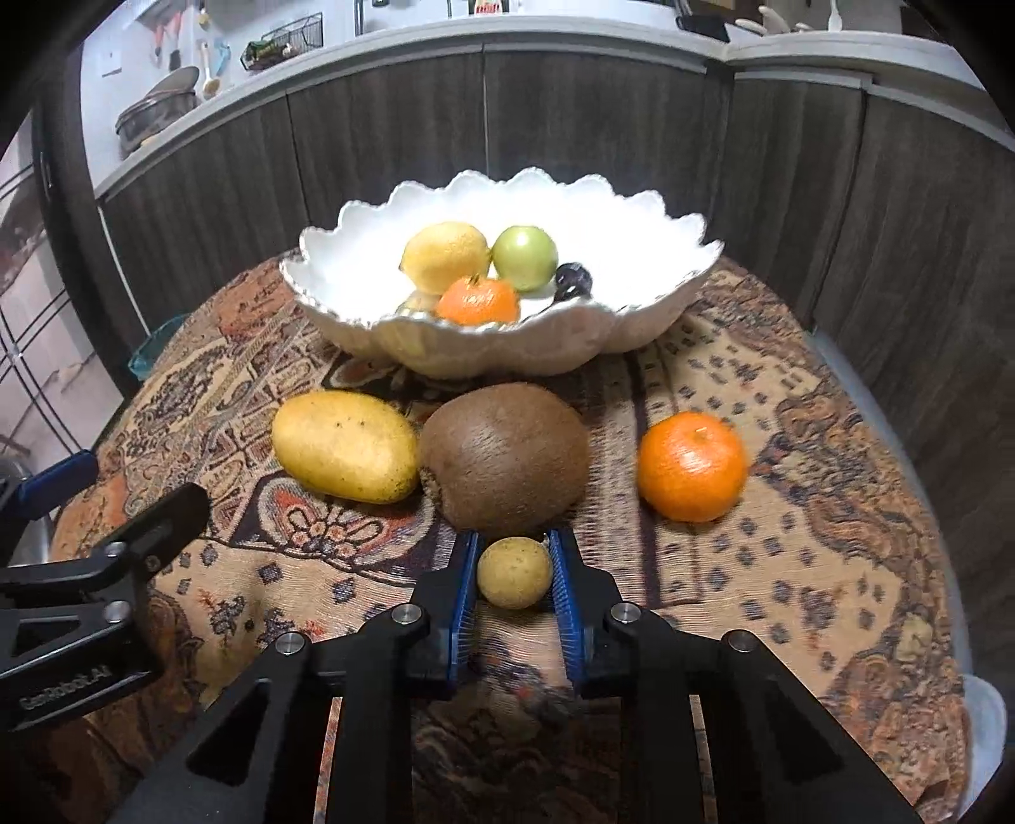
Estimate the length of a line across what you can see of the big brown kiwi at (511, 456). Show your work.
True size: about 5.7 cm
Edges: (436, 495), (582, 421)
Apparent size = sqrt((582 - 436)^2 + (495 - 421)^2) = 164 px
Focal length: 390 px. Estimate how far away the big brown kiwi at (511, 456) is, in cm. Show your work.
Depth = focal length * true size / apparent size = 390 * 5.7 / 164 = 13.6 cm
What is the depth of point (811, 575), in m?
0.124
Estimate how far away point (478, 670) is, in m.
0.113
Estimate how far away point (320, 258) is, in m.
0.230
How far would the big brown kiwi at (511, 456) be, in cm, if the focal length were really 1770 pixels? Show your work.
Depth = focal length * true size / apparent size = 1770 * 5.7 / 164 = 61.5 cm
